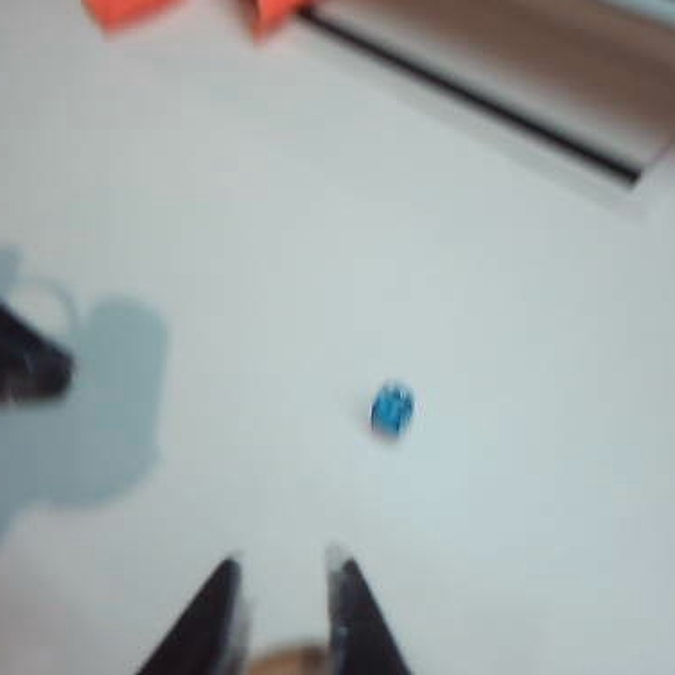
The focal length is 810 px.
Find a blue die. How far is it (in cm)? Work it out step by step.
Pixel: (392, 413)
Endpoints: (384, 433), (401, 383)
Size in pixels = sqrt((401 - 384)**2 + (433 - 383)**2) = 53 px
Real size ~ 1.8 cm
Depth = focal length * real size / size in pixels = 810 * 1.8 / 53 = 27.5 cm
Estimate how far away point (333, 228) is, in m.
0.354
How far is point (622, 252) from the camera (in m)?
0.346
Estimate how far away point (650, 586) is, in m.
0.250
